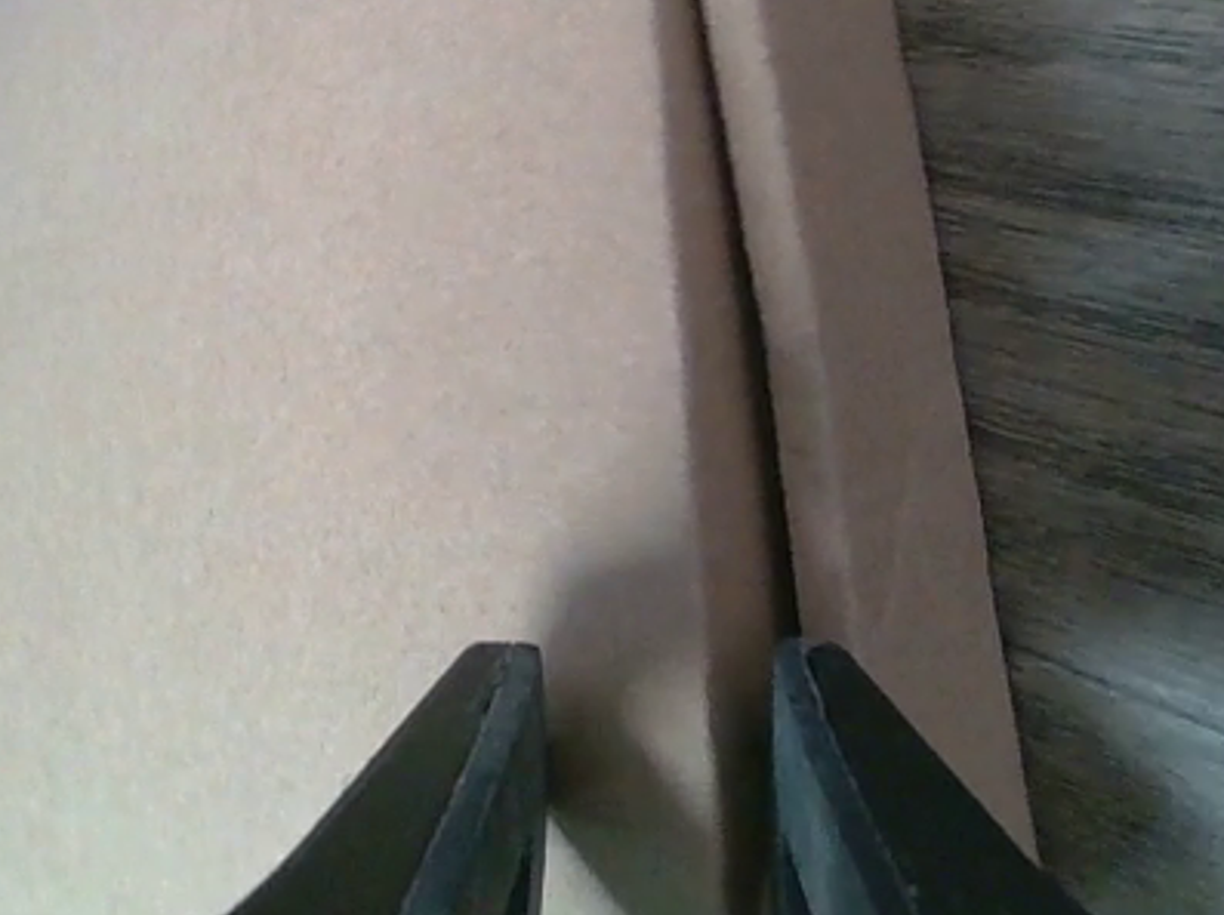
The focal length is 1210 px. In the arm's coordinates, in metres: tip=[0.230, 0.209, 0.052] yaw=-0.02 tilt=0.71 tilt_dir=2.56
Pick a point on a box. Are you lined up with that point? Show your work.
Box: at (390, 257)
Where the gripper would land, going straight down: (655, 714)
Error right in the image ≈ -0.031 m
Error up in the image ≈ 0.034 m
Image right, in the arm's axes = (cos(yaw), sin(yaw)) = (cos(-0.02), sin(-0.02)) = (1.000, -0.020)
Image up, in the arm's axes = (-sin(yaw), cos(yaw)) = (0.020, 1.000)
Move = error right × image right + error up × image up = -0.031 × (1.000, -0.020) + 0.034 × (0.020, 1.000) = (-0.030, 0.035) m
Goal = tip + move = (0.230, 0.209) + (-0.030, 0.035) = (0.200, 0.244) m
Distance to move = √((-0.030)² + 0.035²) = 0.046 m
Lined up (within 0.02 m)? 0.046 ≥ 0.02, so no
